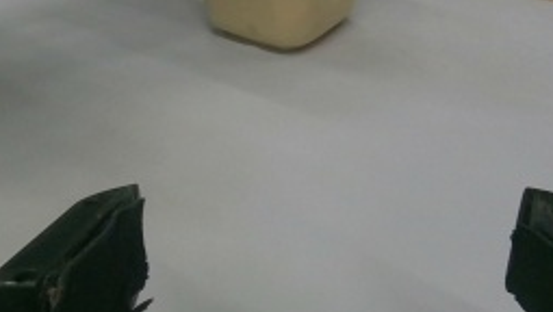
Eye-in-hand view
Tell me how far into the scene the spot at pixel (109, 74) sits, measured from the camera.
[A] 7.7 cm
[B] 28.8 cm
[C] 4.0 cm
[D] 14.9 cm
[B] 28.8 cm
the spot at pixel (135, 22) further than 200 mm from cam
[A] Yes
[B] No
[A] Yes
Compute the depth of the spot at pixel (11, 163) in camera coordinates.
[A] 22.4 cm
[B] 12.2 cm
[A] 22.4 cm
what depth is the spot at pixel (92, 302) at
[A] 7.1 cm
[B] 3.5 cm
[A] 7.1 cm
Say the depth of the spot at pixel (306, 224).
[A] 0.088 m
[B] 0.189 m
[B] 0.189 m
